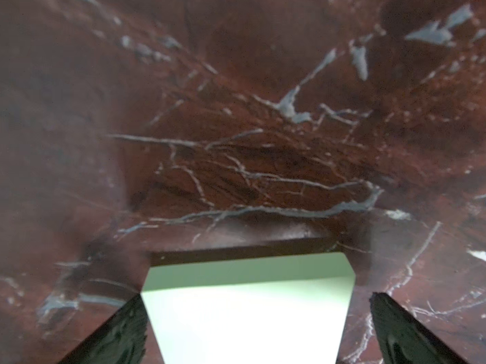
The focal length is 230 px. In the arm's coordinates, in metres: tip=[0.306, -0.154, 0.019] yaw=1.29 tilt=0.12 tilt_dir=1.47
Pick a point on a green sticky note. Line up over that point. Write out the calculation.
Green sticky note: pixel (247, 318)
Going straight down, the gripper lands at: (259, 303)
Offset right in the picture ≈ -0.006 m
Offset up in the picture ≈ 0.001 m
Picture right, in the arm's axes = (cos(yaw), sin(yaw)) = (cos(1.29), sin(1.29)) = (0.277, 0.961)
Picture up, in the arm's axes = (-sin(yaw), cos(yaw)) = (-0.961, 0.277)
Move = offset right × picture right + offset up × picture up = -0.006 × (0.277, 0.961) + 0.001 × (-0.961, 0.277) = (-0.003, -0.005) m
Goal = tip + move = (0.306, -0.154) + (-0.003, -0.005) = (0.303, -0.159) m
Distance to move = √((-0.003)² + (-0.005)²) = 0.006 m
Lined up to begin with (within 0.02 m)? 0.006 < 0.02, so yes
